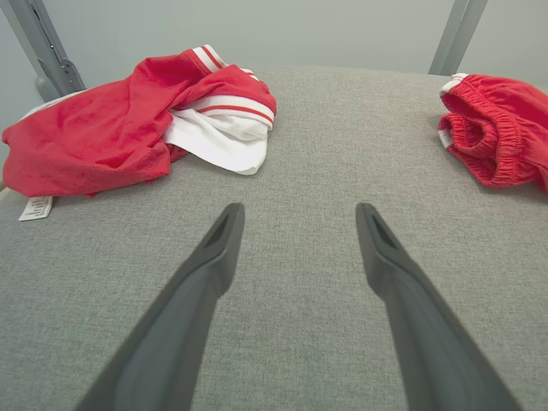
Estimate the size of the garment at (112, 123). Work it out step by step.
Real size ≈ 23.9 cm
Edges: (2, 138), (275, 103)
Size in pixels = √((275 - 2)² + (138 - 103)²) = 275 px
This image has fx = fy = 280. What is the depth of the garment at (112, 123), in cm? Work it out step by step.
Depth = focal length · real size / size in pixels = 280 · 23.9 / 275 = 24.3 cm
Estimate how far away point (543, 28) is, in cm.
62.6
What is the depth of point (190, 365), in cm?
6.6
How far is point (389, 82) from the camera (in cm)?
39.4
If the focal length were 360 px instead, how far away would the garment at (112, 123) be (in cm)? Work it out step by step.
Depth = focal length · real size / size in pixels = 360 · 23.9 / 275 = 31.3 cm
